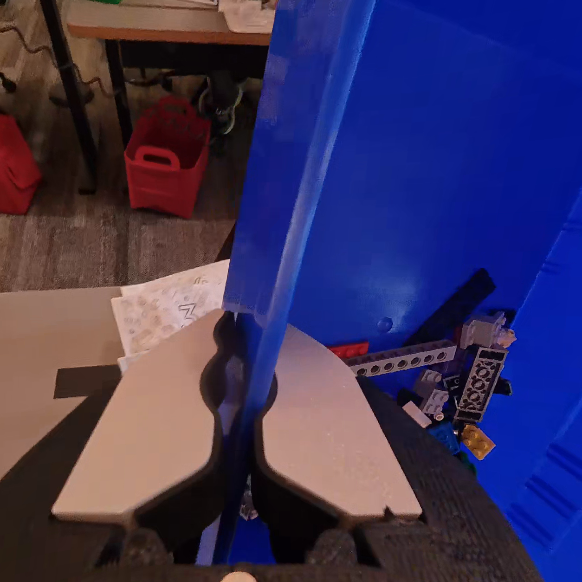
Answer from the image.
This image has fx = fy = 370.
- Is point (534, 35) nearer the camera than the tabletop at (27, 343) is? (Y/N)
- Y.
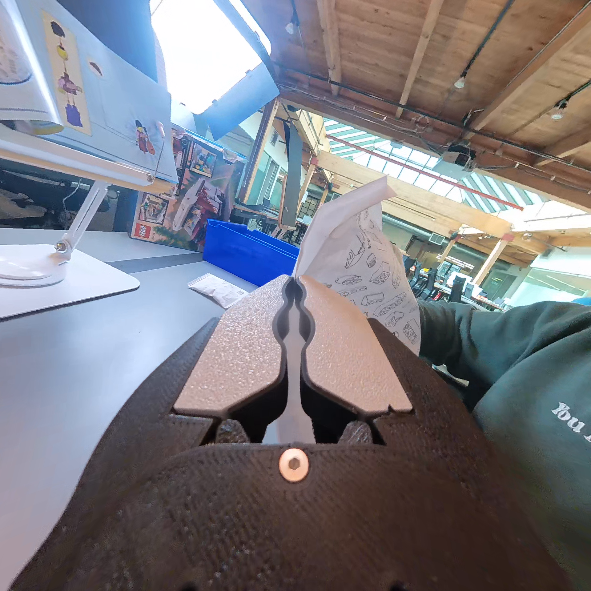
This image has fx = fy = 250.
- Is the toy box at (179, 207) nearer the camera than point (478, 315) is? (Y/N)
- N.
